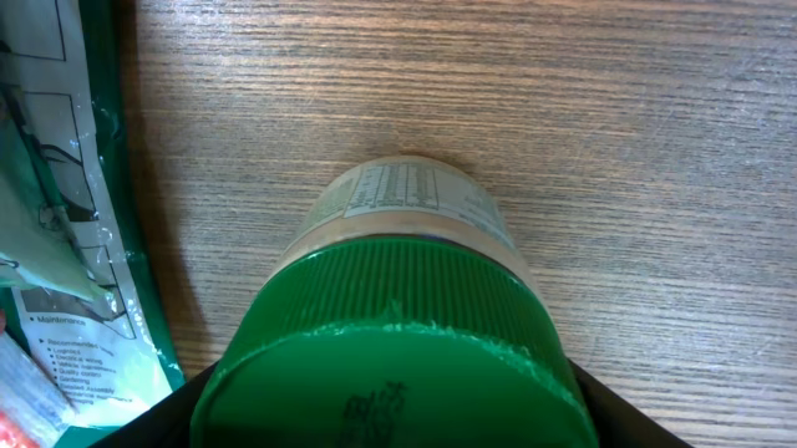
If the green lid at 394,352 were moved to the other side of the package at 87,322, which way would it travel in the picture, left or right?
=> left
Of two statements, 'the package at 87,322 is left of the centre' and 'the package at 87,322 is right of the centre', which is false, the second or the first?
=> the second
